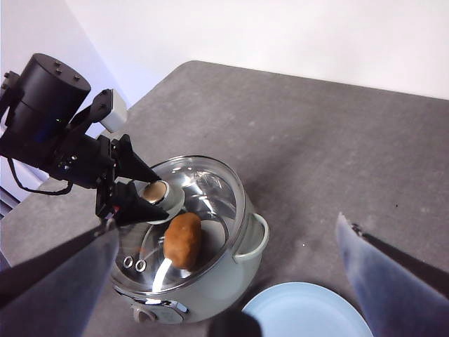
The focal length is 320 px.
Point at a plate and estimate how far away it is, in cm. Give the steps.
Pixel: (303, 309)
Edges: (243, 309), (354, 309)
Span in pixels = 354 − 243 = 111 px
Actual span ≈ 15.5 cm
Depth = focal length × actual span / span in pixels = 320 × 15.5 / 111 = 44.7 cm
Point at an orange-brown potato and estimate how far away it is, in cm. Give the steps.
Pixel: (183, 233)
Edges: (179, 267), (185, 214)
Span in pixels = √((185 − 179)² + (267 − 214)²) = 53 px
Actual span ≈ 8.4 cm
Depth = focal length × actual span / span in pixels = 320 × 8.4 / 53 = 50.7 cm
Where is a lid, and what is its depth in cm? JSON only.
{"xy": [211, 186], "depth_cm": 54.6}
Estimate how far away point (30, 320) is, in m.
0.08
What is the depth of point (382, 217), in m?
0.53
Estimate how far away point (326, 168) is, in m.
0.62
